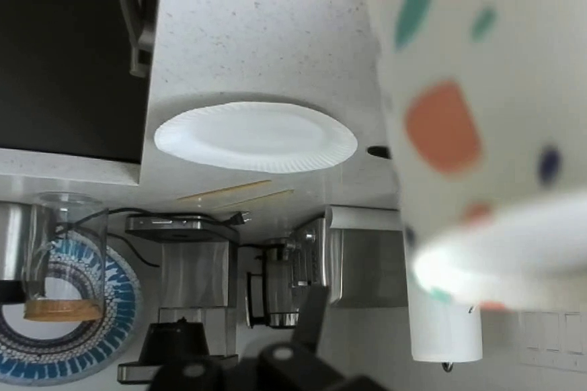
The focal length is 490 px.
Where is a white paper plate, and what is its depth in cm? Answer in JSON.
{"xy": [257, 138], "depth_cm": 58.5}
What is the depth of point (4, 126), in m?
0.73
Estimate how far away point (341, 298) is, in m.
1.01
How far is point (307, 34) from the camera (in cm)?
37.2
